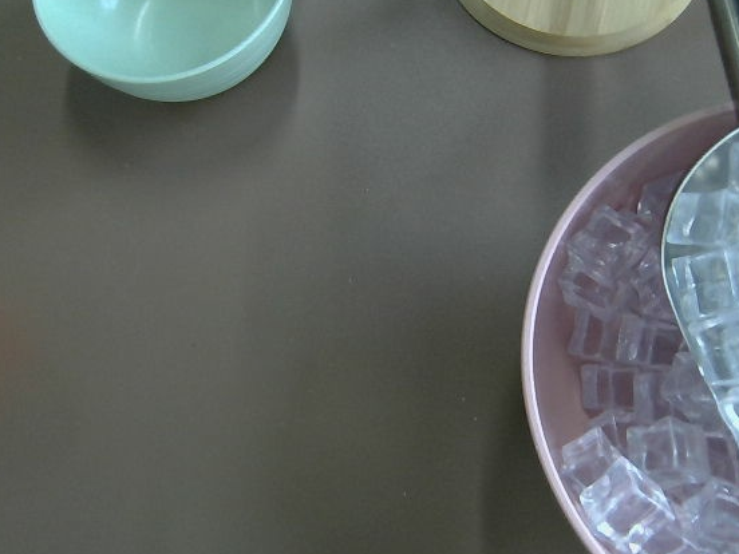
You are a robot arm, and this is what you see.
Point (244,451) lies at roughly 310 mm from the camera.
Measured from the camera, point (56,541) is 307 mm away.
Of point (628,169) and point (334,269), nearest the camera position is point (628,169).
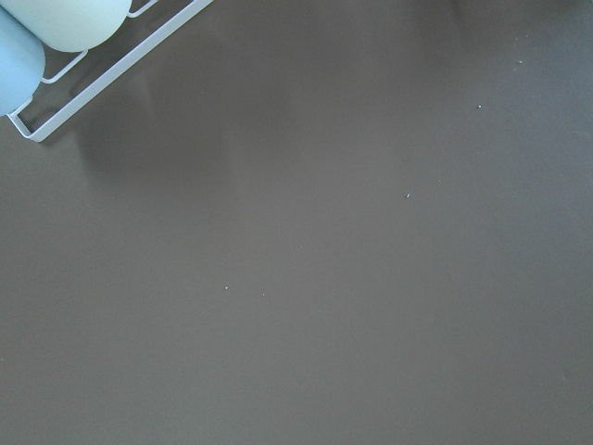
Point (498,21) lies at roughly 346 mm from the camera.
Measured from the camera, point (16,184) is 360 mm away.
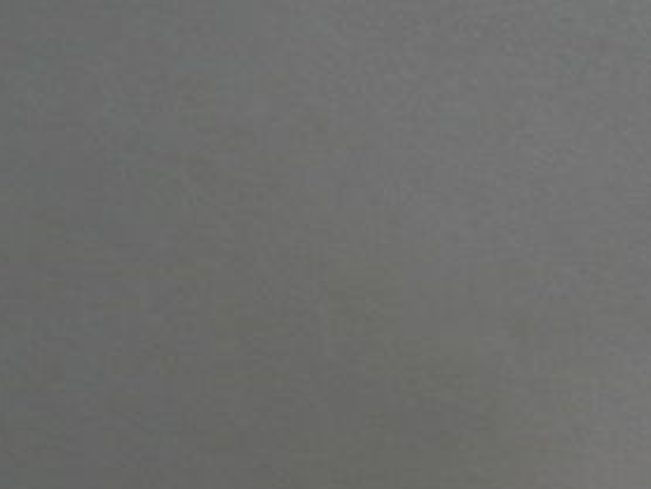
Point (399,258) lies at roughly 178 mm from the camera.
Measured from the camera, point (134,127) is 184 mm away.
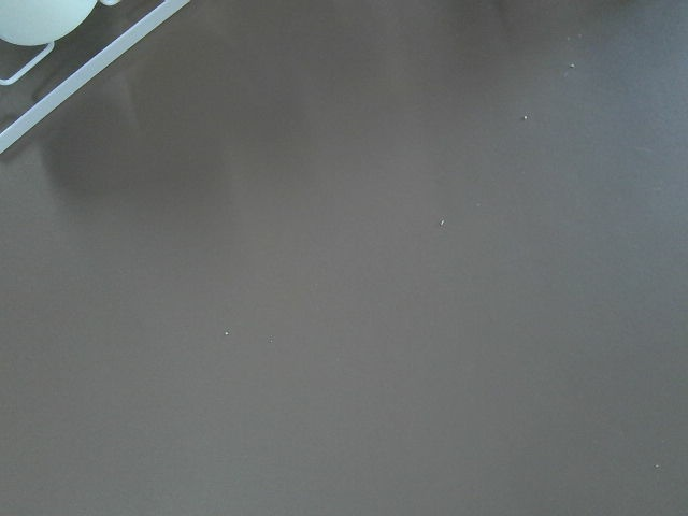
Point (500,80) lies at roughly 340 mm from the camera.
Measured from the camera, point (218,25) is 344 mm away.
